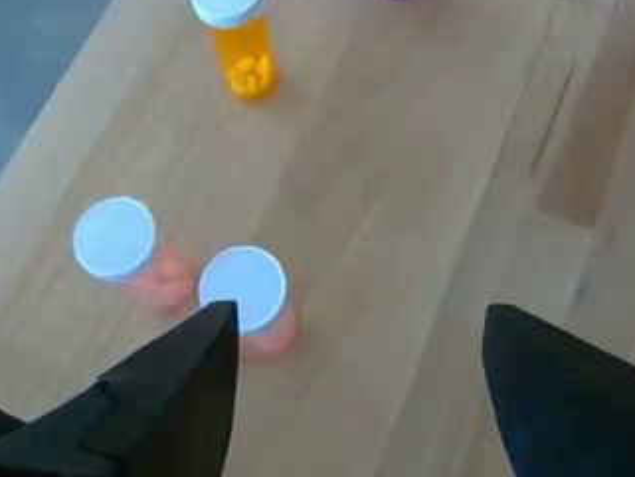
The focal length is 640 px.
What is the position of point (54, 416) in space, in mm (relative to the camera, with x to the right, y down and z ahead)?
(-27, 18, 66)

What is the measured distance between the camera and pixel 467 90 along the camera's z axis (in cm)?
27.2

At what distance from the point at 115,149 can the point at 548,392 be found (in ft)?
0.757

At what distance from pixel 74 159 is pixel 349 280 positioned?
0.130 meters

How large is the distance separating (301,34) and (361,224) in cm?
9.5

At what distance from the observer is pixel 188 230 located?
26.0 centimetres

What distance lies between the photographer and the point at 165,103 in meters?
0.280

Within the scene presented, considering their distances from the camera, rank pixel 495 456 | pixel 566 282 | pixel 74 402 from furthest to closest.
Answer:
1. pixel 566 282
2. pixel 495 456
3. pixel 74 402

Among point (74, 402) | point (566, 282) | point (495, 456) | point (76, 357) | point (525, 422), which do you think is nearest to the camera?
point (74, 402)

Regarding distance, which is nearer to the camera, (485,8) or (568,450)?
(568,450)

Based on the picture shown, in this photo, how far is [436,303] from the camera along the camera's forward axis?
244mm

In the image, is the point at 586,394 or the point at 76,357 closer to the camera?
the point at 586,394

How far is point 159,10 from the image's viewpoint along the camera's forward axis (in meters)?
0.298

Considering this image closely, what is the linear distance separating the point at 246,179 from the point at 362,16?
93 millimetres

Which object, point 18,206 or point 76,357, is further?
point 18,206

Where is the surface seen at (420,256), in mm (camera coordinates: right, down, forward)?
(40, 7, 250)

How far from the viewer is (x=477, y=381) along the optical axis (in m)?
0.376

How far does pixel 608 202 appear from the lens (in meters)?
0.404

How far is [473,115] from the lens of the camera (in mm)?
268

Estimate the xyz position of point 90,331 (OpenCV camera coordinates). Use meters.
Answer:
(-0.089, 0.036, 0.250)

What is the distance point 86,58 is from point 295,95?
0.101 metres

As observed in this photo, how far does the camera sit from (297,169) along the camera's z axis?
266 millimetres

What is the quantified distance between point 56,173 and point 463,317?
0.243 metres
